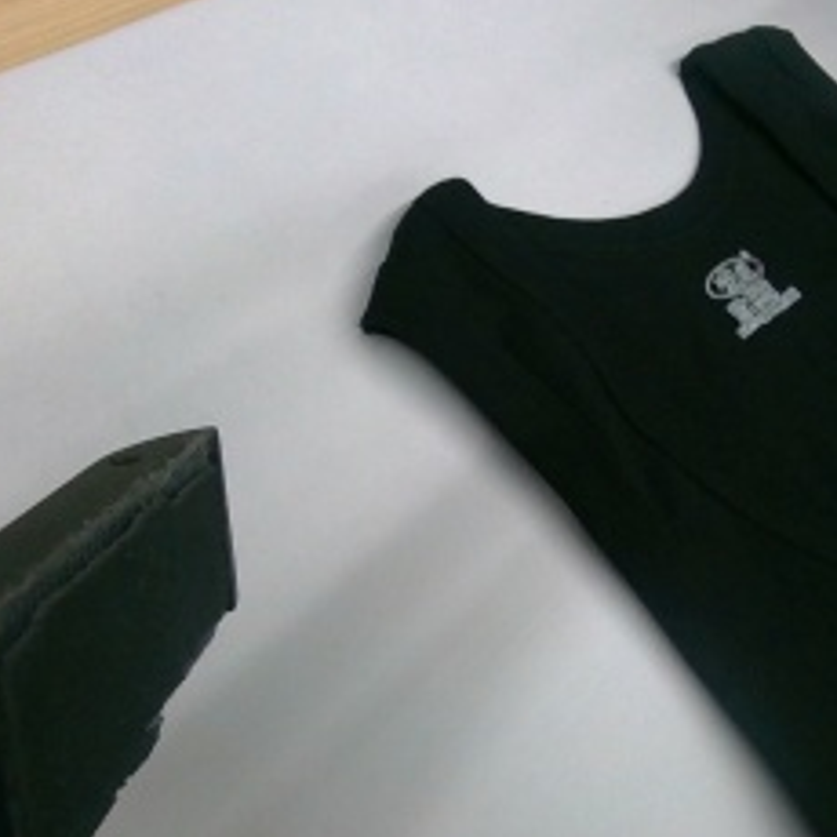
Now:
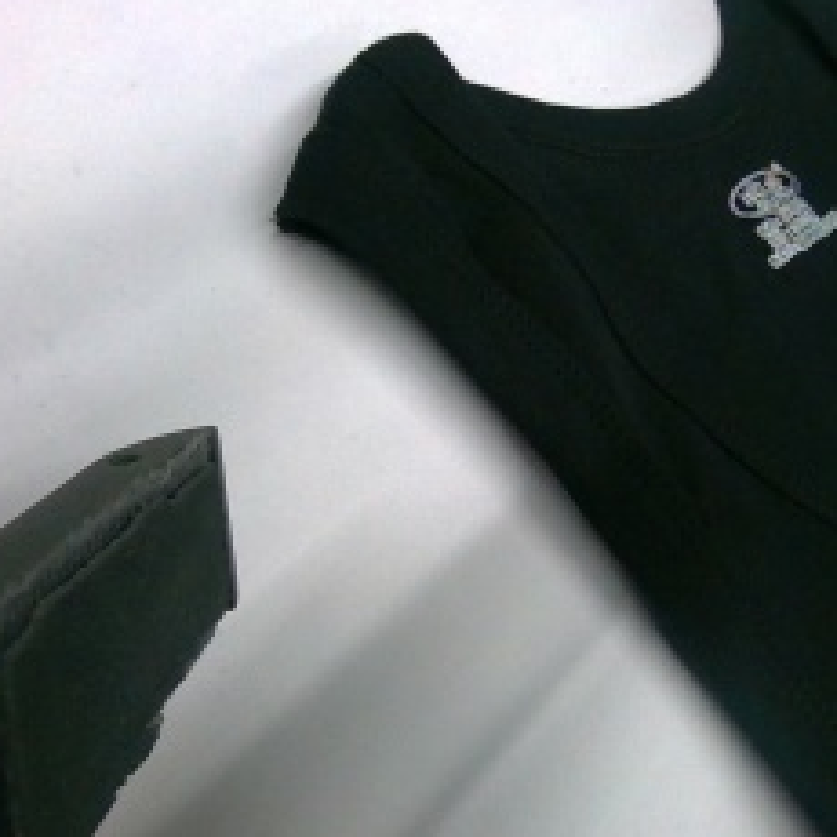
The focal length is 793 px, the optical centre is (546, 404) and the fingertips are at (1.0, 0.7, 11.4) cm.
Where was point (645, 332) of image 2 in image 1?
[637, 395]
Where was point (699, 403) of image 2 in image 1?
[679, 448]
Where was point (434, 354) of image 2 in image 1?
[478, 421]
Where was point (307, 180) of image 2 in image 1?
[383, 298]
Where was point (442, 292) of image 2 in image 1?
[482, 375]
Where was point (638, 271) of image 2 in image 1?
[631, 347]
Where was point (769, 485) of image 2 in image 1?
[734, 510]
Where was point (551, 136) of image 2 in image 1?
[561, 246]
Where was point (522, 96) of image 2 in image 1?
[539, 214]
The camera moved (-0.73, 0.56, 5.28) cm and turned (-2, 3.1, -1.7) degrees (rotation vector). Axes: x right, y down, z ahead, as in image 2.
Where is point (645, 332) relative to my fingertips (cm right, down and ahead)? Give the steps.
Match in image 1: (637, 395)
Lens distortion: small
Corrected for the turn = (637, 395) rotated by (2, -3.1, 1.7) degrees = (594, 369)
Parallax in x = 594 - 645 = -51 px
Pixels from centre = 594 - 546 = 48 px
Depth = (focal length * move right - pixels from centre * move ahead) / parallax = (793 * (-0.73) - 48 * 5.28) / (-51) = (-578.89 - 253.44) / (-51) = -832.33 / (-51) = 16.3 cm
Right of the camera = (x - centre x) * depth / focal length = (645 - 546) * 16.3 / 793 = 2.0 cm
Down from the camera = (y - centre y) * depth / focal length = (332 - 404) * 16.3 / 793 = -1.5 cm
From the fingertips = (right, down, depth) - fingertips = (2.0, -1.5, 16.3) - (1.0, 0.7, 11.4) = (1.0, -2.2, 4.9) cm
Between the fingers? no
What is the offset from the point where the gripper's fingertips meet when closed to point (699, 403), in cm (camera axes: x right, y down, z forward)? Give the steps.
Match in image 1: (679, 448)
Lens distortion: small
Corrected for the turn = (679, 448) rotated by (2, -3.1, 1.7) degrees = (634, 423)
Parallax in x = 634 - 699 = -65 px
Pixels from centre = 634 - 546 = 88 px
Depth = (focal length * move right - pixels from centre * move ahead) / parallax = (793 * (-0.73) - 88 * 5.28) / (-65) = (-578.89 - 464.64) / (-65) = -1043.53 / (-65) = 16.1 cm
Right of the camera = (x - centre x) * depth / focal length = (699 - 546) * 16.1 / 793 = 3.1 cm
Down from the camera = (y - centre y) * depth / focal length = (403 - 404) * 16.1 / 793 = 0.0 cm
From the fingertips = (right, down, depth) - fingertips = (3.1, 0.0, 16.1) - (1.0, 0.7, 11.4) = (2.1, -0.7, 4.7) cm
Between the fingers? no
